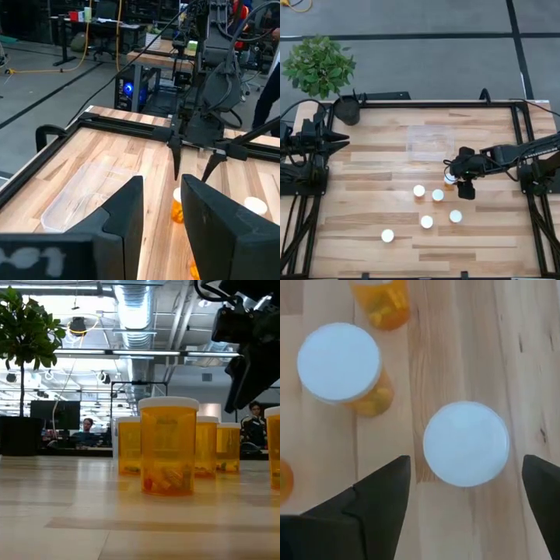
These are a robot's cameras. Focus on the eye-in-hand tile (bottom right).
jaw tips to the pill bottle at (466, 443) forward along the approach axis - 2.1 cm
